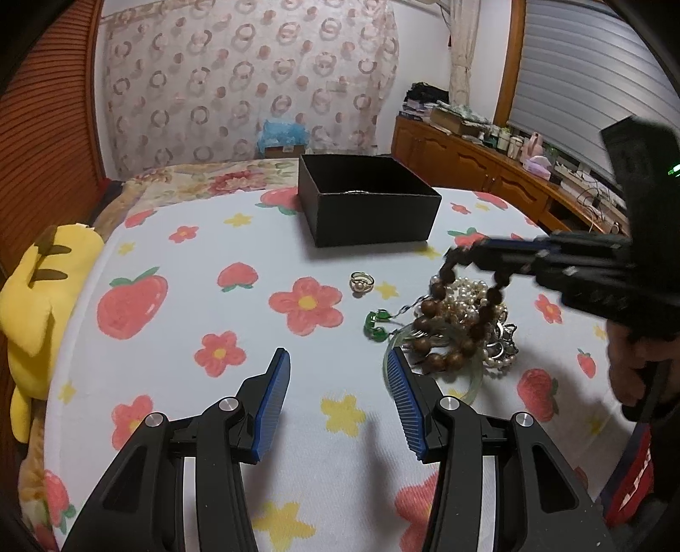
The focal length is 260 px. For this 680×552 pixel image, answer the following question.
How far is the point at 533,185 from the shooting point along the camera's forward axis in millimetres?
1002

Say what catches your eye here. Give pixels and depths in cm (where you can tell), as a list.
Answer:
- yellow plush toy [34,306]
- wooden cabinet [489,166]: 124.8 cm
- black box [366,206]: 22.7 cm
- bracelet [442,340]
- table [170,340]: 15.8 cm
- pearl necklace [468,293]

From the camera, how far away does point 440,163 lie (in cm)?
162.7

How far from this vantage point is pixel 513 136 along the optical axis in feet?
4.200

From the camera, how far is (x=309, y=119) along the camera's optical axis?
1753 millimetres

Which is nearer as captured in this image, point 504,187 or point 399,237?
point 399,237

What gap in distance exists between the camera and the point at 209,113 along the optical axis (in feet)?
4.679

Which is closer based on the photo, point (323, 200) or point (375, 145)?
point (323, 200)

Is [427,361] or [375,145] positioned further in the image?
[375,145]

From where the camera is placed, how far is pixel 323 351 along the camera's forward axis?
17.0 centimetres

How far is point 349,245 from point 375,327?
3.93 inches

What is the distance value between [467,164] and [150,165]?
2.322 meters

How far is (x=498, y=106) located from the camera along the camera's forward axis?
4.368 feet

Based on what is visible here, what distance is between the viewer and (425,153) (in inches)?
69.06

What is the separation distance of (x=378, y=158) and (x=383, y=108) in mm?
2089

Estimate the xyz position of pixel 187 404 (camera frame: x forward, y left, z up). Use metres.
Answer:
(0.129, 0.093, -0.071)

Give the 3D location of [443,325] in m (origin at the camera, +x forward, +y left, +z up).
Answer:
(0.179, -0.075, -0.026)

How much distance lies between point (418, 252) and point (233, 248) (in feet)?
0.612
